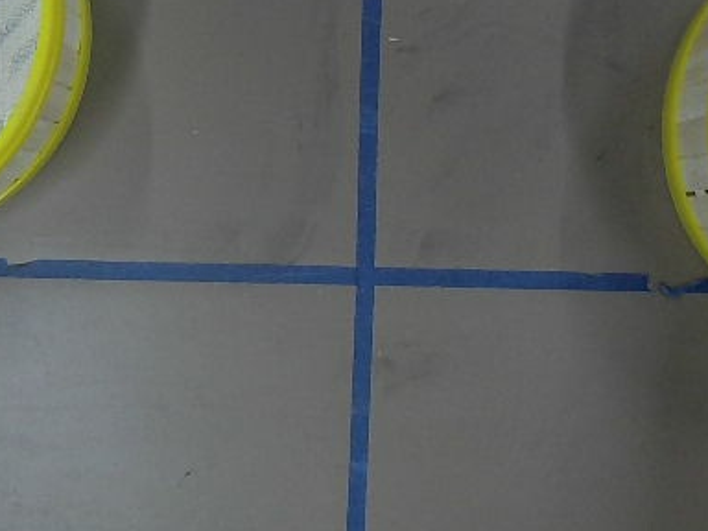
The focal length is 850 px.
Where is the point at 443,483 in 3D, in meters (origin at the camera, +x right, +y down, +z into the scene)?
(0.049, 0.120, 0.468)

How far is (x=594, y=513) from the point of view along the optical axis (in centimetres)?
47.3

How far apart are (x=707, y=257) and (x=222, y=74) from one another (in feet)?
0.897

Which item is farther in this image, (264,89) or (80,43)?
(264,89)

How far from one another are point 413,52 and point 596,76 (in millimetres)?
98

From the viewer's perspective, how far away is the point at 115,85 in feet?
1.446

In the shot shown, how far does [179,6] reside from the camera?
0.439m

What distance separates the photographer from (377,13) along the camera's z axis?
1.457 ft

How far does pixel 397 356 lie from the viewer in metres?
0.460

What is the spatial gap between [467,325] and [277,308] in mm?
103

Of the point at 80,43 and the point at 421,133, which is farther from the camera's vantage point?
the point at 421,133

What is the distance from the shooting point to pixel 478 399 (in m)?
0.465

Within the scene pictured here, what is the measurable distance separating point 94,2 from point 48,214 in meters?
0.112

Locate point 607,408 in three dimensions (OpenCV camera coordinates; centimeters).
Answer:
(13.9, 7.8, 46.9)

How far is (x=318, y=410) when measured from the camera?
46.1 cm

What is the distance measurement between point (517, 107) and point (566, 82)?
1.17 inches

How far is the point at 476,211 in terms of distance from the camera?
456mm

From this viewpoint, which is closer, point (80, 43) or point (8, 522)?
point (80, 43)

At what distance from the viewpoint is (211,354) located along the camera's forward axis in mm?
456

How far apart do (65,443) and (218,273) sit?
123 mm

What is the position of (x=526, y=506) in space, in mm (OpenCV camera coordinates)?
(95, 133, 471)
